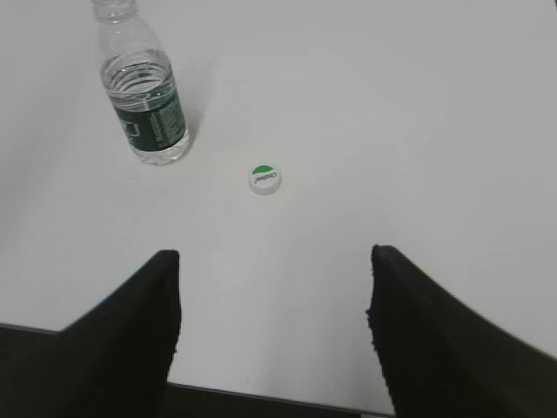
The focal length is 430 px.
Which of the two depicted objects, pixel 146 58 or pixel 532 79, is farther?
pixel 532 79

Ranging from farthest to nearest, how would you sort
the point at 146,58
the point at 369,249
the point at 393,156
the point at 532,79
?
1. the point at 532,79
2. the point at 393,156
3. the point at 369,249
4. the point at 146,58

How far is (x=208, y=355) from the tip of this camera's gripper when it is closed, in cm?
24.4

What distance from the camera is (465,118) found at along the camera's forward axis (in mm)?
483

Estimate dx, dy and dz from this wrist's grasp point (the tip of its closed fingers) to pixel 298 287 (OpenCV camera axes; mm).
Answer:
(16, 56, 247)

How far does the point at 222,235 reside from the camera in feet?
1.303

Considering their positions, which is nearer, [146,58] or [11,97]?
[146,58]

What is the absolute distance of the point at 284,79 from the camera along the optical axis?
1.699ft

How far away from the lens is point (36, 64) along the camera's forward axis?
20.75 inches

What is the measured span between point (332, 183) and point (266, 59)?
0.203m

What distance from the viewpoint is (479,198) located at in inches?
16.61

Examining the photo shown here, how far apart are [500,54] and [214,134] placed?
1.237 ft

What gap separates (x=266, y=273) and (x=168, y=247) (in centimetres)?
9.3

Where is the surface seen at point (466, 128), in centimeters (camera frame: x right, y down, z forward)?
(20.5, -7.1, 47.4)

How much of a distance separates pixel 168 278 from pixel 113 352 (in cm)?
3.2

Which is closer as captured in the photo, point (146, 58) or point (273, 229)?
point (146, 58)

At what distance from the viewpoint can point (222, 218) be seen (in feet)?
1.336

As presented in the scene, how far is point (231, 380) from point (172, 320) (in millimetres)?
243

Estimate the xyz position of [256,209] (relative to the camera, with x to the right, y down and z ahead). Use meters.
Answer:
(-0.023, 0.016, 0.413)

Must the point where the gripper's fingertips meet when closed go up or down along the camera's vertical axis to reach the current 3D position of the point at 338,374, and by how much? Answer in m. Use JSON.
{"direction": "down", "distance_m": 0.113}

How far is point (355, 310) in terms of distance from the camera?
35.7 cm

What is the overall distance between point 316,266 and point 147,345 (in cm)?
29.5

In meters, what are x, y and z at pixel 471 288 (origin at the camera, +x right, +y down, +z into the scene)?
(0.164, 0.082, 0.369)

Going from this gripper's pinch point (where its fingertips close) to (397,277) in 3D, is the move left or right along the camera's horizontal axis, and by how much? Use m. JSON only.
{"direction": "right", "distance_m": 0.028}

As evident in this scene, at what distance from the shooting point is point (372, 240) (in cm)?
39.4

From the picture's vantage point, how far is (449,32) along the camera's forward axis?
571 mm

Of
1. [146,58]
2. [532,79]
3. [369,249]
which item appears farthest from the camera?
[532,79]
